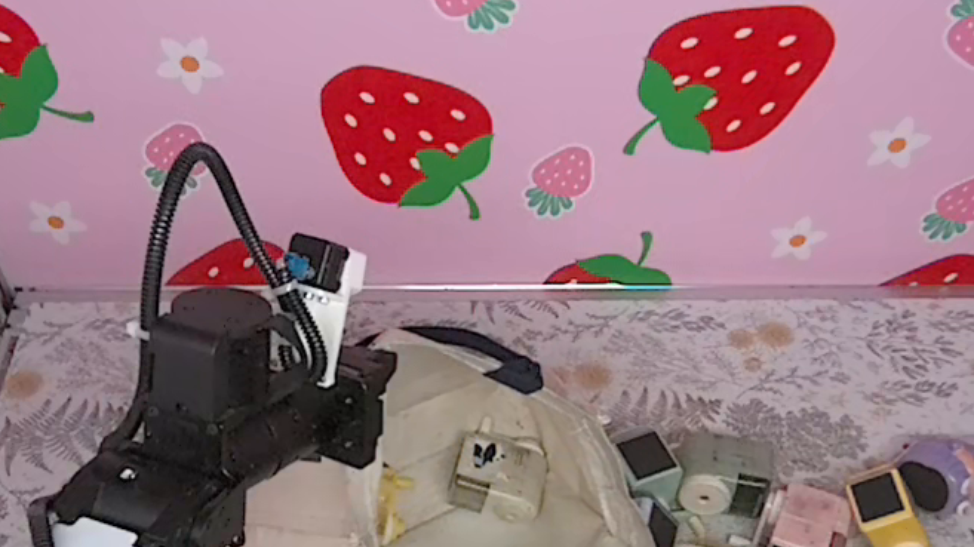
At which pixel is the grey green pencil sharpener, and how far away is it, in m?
(727, 482), 1.006 m
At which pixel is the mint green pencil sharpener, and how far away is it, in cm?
(651, 466), 99.5 cm
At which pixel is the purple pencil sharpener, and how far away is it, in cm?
(945, 473), 100.0 cm
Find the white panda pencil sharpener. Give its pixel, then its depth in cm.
(495, 475), 101.3 cm
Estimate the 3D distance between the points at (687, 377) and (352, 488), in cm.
51.0
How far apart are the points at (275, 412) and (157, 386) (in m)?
0.091
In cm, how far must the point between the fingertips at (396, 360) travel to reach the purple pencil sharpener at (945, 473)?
54.6
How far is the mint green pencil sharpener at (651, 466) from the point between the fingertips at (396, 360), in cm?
31.4
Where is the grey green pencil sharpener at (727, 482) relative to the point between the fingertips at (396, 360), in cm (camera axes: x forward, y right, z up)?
21.2, 29.6, -10.6
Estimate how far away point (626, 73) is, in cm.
106.2
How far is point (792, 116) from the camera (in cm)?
110.1
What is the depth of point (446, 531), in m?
1.033
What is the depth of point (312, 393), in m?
0.691
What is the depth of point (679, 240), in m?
1.227
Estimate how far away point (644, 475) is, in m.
0.989
